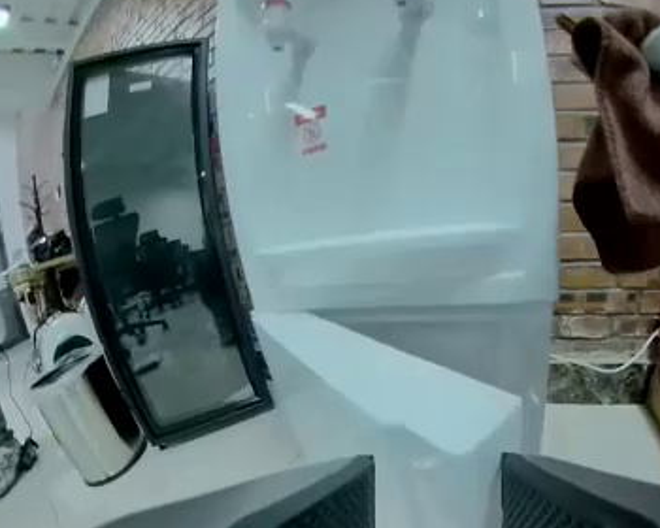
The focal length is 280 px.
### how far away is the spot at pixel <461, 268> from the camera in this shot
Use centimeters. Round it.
~18 cm

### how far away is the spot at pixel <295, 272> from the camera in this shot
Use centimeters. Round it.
~27 cm

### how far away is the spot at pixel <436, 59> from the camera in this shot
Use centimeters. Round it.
~20 cm

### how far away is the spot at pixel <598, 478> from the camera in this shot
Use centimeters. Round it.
~4 cm

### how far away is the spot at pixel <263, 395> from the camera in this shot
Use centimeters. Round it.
~80 cm

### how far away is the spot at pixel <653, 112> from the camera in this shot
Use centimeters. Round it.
~6 cm

